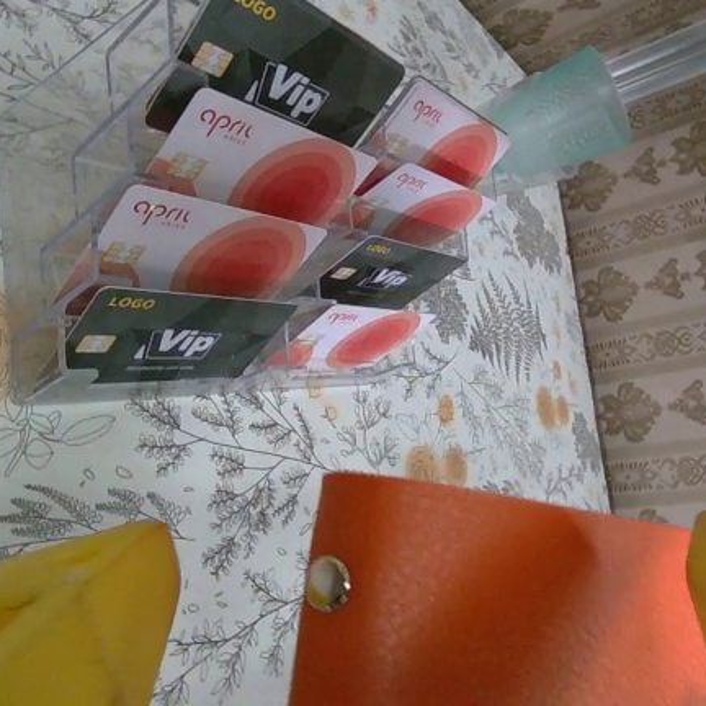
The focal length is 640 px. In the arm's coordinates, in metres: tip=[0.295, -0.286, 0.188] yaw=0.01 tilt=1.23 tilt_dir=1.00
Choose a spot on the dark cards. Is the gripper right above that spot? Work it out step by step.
Dark cards: pixel (283, 72)
Where the gripper would land: (432, 547)
Error right in the picture ≈ 0.019 m (measured in the arm's xy plane; from this camera angle, the point appears left of the landing spot)
Error up in the picture ≈ 0.154 m
Picture right, in the arm's axes = (cos(yaw), sin(yaw)) = (cos(0.01), sin(0.01)) = (1.000, 0.010)
Picture up, in the arm's axes = (-sin(yaw), cos(yaw)) = (-0.010, 1.000)
Move = error right × picture right + error up × picture up = 0.019 × (1.000, 0.010) + 0.154 × (-0.010, 1.000) = (0.017, 0.154) m
Goal = tip + move = (0.295, -0.286) + (0.017, 0.154) = (0.312, -0.132) m
Distance to move = √(0.017² + 0.154²) = 0.155 m
Lined up (within 0.02 m)? 0.155 ≥ 0.02, so no
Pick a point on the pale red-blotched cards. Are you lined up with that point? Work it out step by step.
Pale red-blotched cards: pixel (255, 169)
Where the gripper would land: (432, 547)
Error right in the picture ≈ 0.029 m (measured in the arm's xy plane; from this camera angle, the point appears left of the landing spot)
Error up in the picture ≈ 0.131 m
Picture right, in the arm's axes = (cos(yaw), sin(yaw)) = (cos(0.01), sin(0.01)) = (1.000, 0.010)
Picture up, in the arm's axes = (-sin(yaw), cos(yaw)) = (-0.010, 1.000)
Move = error right × picture right + error up × picture up = 0.029 × (1.000, 0.010) + 0.131 × (-0.010, 1.000) = (0.028, 0.131) m
Goal = tip + move = (0.295, -0.286) + (0.028, 0.131) = (0.323, -0.155) m
Distance to move = √(0.028² + 0.131²) = 0.134 m
Lined up (within 0.02 m)? 0.134 ≥ 0.02, so no
